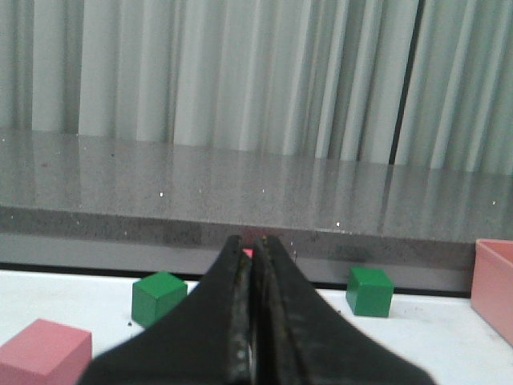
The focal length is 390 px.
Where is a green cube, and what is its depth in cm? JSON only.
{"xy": [369, 292], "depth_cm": 53.6}
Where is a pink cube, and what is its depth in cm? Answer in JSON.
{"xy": [49, 353], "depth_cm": 33.7}
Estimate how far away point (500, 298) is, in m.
0.53
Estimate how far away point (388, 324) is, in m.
0.53
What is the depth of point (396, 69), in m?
1.16
